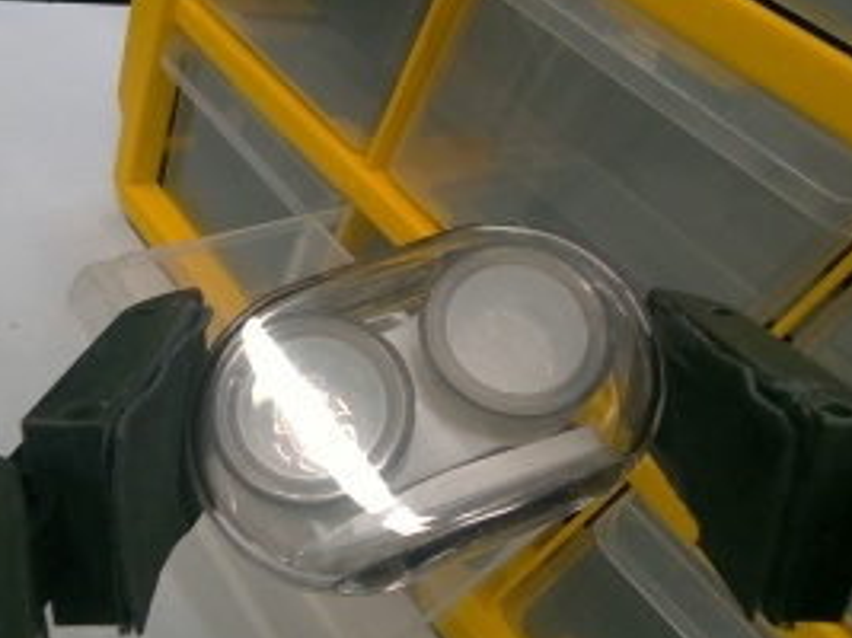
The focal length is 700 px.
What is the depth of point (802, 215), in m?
0.144
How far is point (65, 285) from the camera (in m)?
0.304
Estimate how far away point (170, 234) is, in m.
0.318
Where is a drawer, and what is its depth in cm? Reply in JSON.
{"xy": [240, 183], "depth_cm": 28.3}
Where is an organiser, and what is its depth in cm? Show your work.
Position in the image: (585, 135)
Edges: (444, 55), (802, 284)
Apparent size = √((802 - 444)² + (284 - 55)²) = 425 px
Real size ≈ 11.0 cm
Depth = focal length · real size / apparent size = 700 · 11.0 / 425 = 18.1 cm
